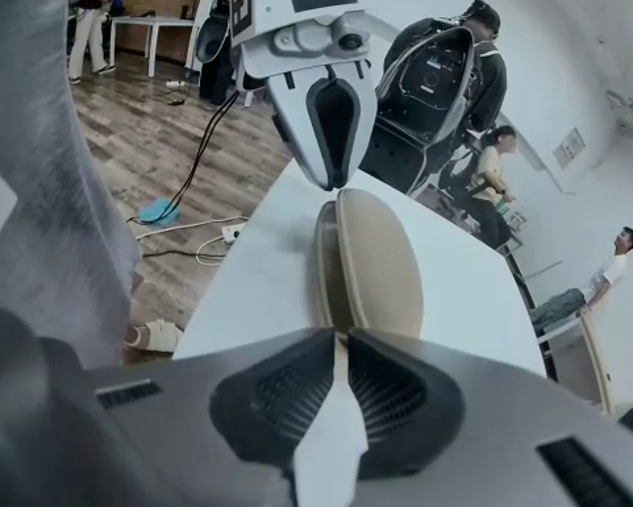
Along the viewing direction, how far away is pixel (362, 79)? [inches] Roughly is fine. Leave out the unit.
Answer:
5
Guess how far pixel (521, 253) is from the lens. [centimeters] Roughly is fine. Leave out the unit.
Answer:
230
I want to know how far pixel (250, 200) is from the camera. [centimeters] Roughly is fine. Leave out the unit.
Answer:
123
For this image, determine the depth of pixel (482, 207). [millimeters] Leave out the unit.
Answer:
1424
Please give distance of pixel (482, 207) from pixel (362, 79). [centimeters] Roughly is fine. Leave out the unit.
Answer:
198
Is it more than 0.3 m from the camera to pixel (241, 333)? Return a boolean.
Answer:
false
